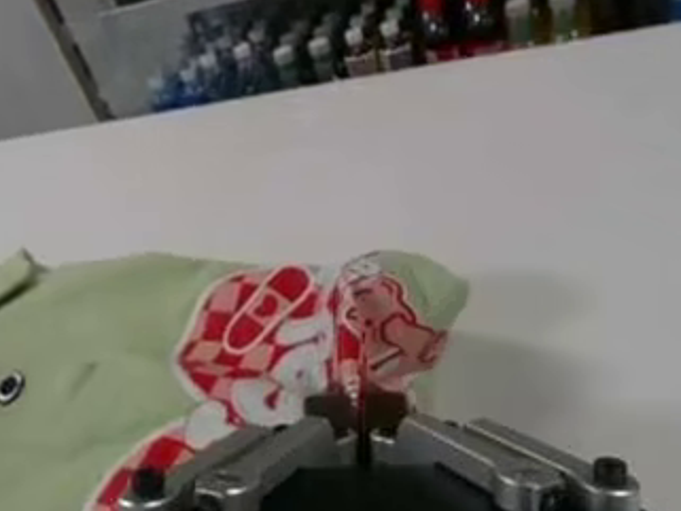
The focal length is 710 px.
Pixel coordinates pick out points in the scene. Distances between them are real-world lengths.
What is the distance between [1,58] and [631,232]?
8.002 feet

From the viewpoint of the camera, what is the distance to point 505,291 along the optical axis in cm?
28.2

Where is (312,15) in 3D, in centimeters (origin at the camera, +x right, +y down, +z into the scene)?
(-5.7, -49.1, 143.9)

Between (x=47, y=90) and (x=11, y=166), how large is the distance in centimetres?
193.8

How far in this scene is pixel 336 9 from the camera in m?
1.414

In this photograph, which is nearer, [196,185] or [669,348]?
[669,348]

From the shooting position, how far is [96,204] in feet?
1.525

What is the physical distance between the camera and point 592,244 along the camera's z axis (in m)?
0.288

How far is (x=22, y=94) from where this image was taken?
236.6 cm

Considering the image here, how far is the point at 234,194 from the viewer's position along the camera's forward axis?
0.418 meters

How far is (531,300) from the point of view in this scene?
0.273 m

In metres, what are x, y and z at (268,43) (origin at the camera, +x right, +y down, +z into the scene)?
(-0.142, -0.415, 1.375)

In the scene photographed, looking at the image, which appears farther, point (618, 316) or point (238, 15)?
point (238, 15)

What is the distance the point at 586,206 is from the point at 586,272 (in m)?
0.044

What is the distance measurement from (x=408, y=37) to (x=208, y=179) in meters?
0.891

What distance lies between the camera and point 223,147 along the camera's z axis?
475 millimetres

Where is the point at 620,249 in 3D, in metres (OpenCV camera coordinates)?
(0.112, -0.003, 0.281)

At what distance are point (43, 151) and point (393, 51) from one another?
2.573 feet

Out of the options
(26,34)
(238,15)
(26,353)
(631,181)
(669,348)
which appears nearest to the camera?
(669,348)

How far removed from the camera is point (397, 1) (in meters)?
1.334

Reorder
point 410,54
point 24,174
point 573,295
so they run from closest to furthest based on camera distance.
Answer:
point 573,295 < point 24,174 < point 410,54

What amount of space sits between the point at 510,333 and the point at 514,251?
0.048m
